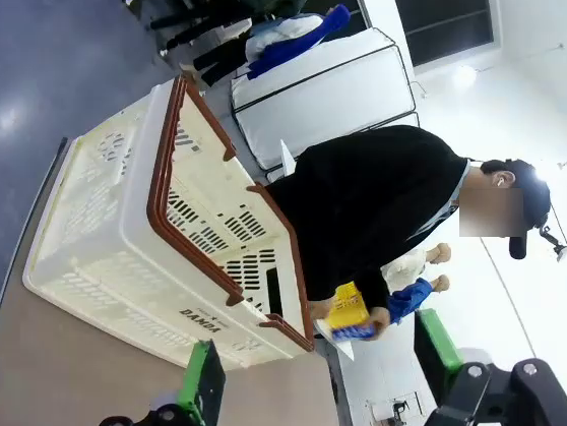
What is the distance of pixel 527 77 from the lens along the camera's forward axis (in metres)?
3.856

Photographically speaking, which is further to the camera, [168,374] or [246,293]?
[246,293]

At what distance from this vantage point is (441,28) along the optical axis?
4183 millimetres

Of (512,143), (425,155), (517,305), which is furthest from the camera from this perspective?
(512,143)

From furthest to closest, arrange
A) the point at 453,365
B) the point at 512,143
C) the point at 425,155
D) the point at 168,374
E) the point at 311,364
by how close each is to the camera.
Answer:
the point at 512,143
the point at 311,364
the point at 425,155
the point at 168,374
the point at 453,365

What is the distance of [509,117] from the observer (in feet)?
12.332

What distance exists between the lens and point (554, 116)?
11.353ft

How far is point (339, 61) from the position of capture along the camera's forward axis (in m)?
3.390

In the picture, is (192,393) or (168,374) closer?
(192,393)

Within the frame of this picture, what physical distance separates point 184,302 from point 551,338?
3535 mm

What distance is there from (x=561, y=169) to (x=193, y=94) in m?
4.169

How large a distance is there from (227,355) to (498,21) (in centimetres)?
537.2

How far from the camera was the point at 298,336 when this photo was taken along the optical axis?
496 mm

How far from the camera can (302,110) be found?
12.123 ft

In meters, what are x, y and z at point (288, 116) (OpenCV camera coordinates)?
(0.041, -1.008, 3.735)

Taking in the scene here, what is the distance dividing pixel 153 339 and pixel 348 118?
3643 millimetres

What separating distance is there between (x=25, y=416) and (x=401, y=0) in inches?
194.63

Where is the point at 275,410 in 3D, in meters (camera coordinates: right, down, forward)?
(-0.023, 0.469, 0.790)

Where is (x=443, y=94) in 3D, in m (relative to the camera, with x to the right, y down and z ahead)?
(2.097, -1.602, 4.376)

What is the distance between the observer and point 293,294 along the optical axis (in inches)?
23.88

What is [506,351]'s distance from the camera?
2768mm

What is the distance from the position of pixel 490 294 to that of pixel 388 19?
3.425m

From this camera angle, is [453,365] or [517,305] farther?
[517,305]
